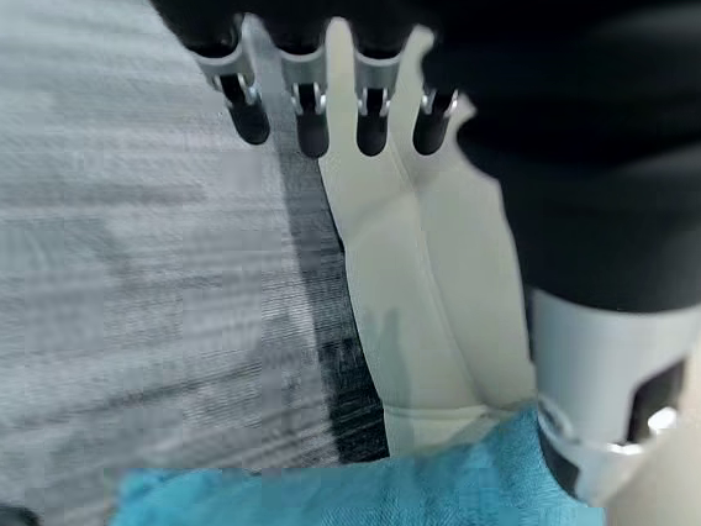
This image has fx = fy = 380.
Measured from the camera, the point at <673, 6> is 4.1 cm away.
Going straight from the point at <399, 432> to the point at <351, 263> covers 21.6 cm.
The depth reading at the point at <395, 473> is 25.0 cm.
